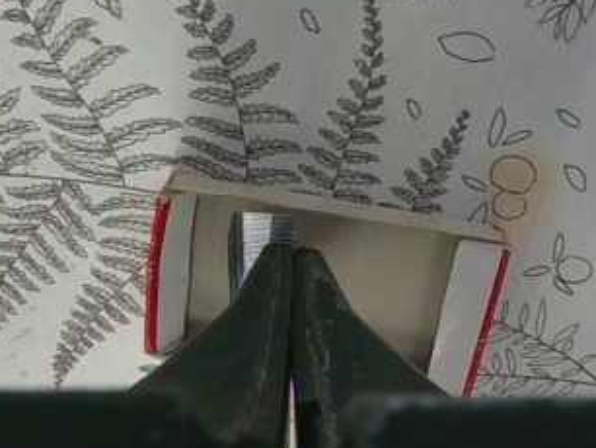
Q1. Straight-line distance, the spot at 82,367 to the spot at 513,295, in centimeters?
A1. 9.6 cm.

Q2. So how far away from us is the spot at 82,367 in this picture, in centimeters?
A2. 17.5 cm.

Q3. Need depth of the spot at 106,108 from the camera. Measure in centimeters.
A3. 15.1 cm.

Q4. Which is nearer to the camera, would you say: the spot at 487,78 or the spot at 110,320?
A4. The spot at 487,78.

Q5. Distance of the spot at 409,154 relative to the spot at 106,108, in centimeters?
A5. 6.1 cm.

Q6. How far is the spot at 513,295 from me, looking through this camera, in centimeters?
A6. 15.8 cm.

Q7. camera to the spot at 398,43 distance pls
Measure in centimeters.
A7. 14.1 cm.

